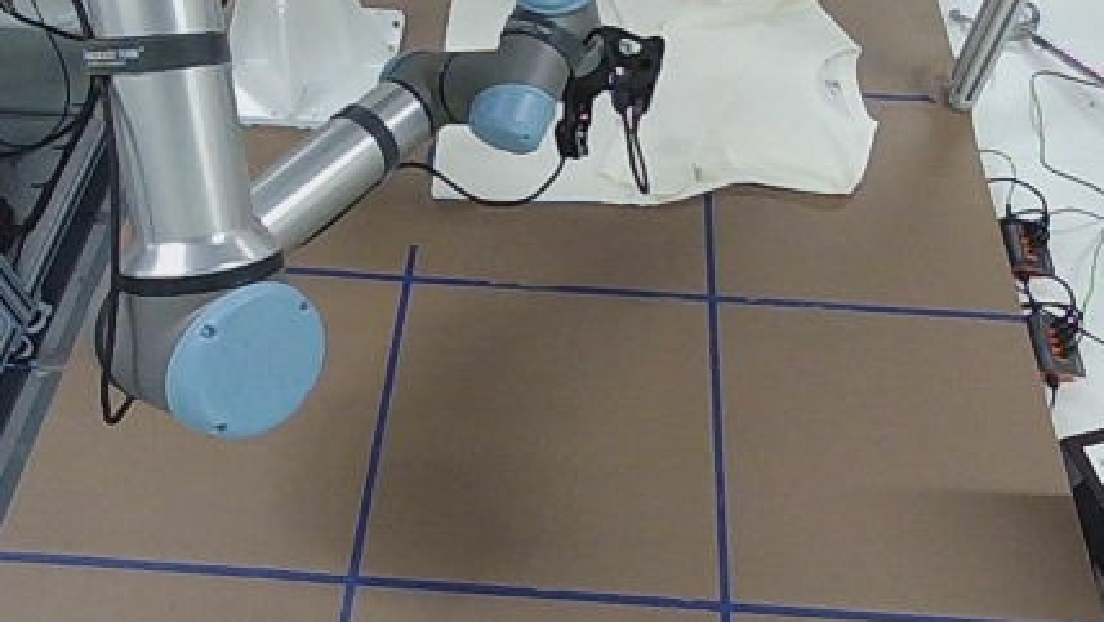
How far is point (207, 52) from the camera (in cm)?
63.7
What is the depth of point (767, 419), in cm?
113.5
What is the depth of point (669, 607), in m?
1.006
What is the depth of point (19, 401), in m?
2.105
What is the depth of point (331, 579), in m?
1.024
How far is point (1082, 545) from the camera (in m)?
1.052
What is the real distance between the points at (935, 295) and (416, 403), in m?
0.684
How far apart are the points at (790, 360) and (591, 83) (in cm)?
43.1
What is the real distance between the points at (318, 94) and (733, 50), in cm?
65.2
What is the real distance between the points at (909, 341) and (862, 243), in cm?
16.4
